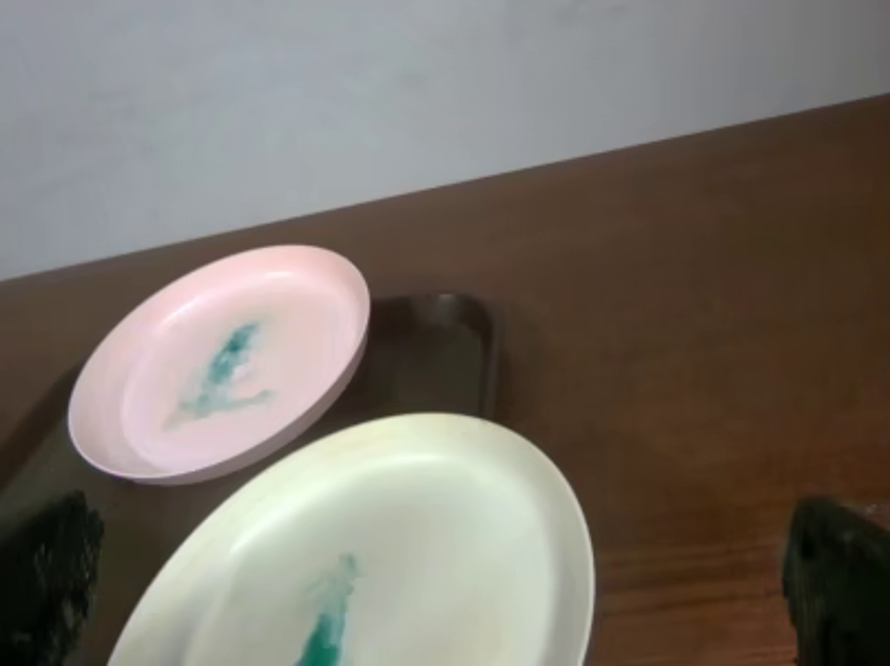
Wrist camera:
[request] How far must the end effector move forward until its tips are level with the plate located at 395,552?
(A) 0.082m
(B) 0.144m
[reply] (B) 0.144m
[request] For the plate located at 395,552, what's the left/right correction for the gripper?
[reply] Left: 0.018m
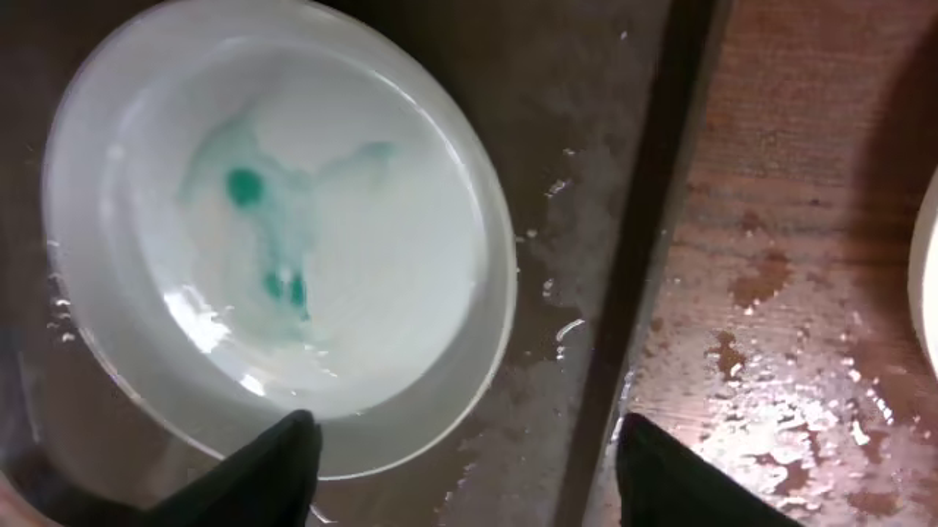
[request] How far must the end effector move forward until its tips are level with the plate located at 282,240?
(A) 0.069m
(B) 0.109m
[reply] (B) 0.109m
[request] For the plate located at 282,240, what's the left/right correction for the gripper?
(A) right: 0.076m
(B) left: 0.076m
[reply] (B) left: 0.076m
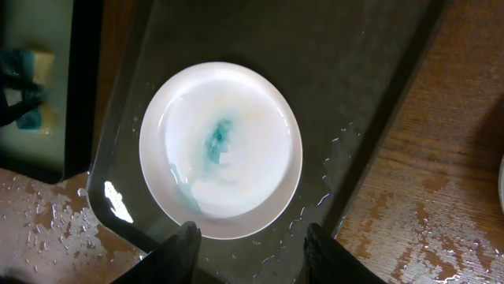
[request] How far must the end effector move forward until its tips are level with the plate located at 221,149?
(A) 0.872m
(B) 0.404m
(C) 1.882m
(D) 0.187m
[reply] (D) 0.187m
[request] For the plate located at 221,149, what's the left/right correction for the gripper?
(A) left: 0.033m
(B) right: 0.033m
[reply] (A) left: 0.033m
